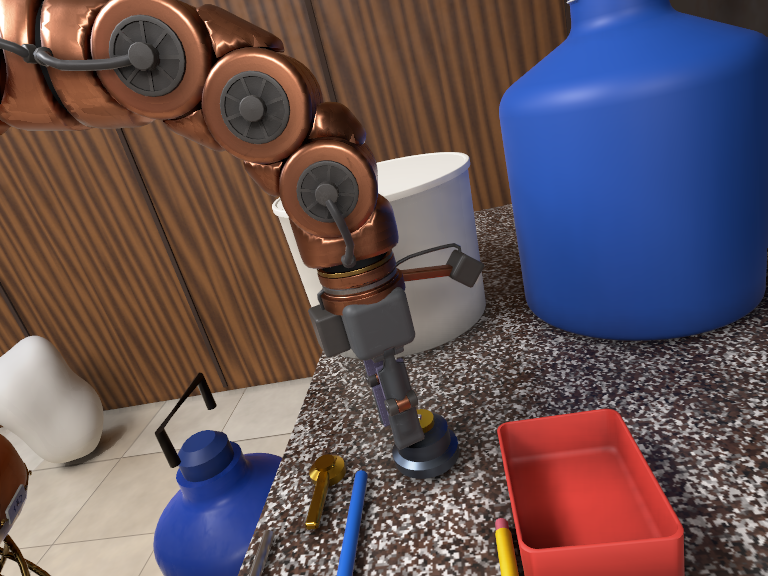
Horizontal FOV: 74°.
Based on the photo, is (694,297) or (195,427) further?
(195,427)

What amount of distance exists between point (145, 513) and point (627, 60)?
2061 mm

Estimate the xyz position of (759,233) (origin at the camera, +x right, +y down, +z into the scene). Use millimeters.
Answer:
(408, -59, 552)

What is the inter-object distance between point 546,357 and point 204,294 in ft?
6.724

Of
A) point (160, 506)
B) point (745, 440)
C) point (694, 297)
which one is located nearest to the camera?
point (745, 440)

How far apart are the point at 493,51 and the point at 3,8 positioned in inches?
72.16

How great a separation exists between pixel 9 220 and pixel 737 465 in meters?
2.780

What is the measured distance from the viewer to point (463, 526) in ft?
1.346

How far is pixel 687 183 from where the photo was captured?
0.503m

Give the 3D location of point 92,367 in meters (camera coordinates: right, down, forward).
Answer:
(-1.487, 0.405, 2.589)

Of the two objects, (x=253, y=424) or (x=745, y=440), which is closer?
(x=745, y=440)

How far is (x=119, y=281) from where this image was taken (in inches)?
93.73

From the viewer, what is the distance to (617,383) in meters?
0.528

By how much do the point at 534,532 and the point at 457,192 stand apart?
1.331ft

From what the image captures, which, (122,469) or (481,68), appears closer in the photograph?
(481,68)

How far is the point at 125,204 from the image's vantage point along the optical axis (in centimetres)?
222.8

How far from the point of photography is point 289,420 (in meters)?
2.204

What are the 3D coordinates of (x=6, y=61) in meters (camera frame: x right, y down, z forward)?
(-0.233, -0.140, 0.314)

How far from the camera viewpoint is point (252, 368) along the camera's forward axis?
2513 millimetres

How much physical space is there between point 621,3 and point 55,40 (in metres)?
0.520

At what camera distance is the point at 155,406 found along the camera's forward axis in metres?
2.606

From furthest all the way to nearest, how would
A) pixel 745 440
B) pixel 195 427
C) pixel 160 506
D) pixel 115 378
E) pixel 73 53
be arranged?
1. pixel 115 378
2. pixel 195 427
3. pixel 160 506
4. pixel 745 440
5. pixel 73 53

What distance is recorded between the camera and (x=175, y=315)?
7.969 ft
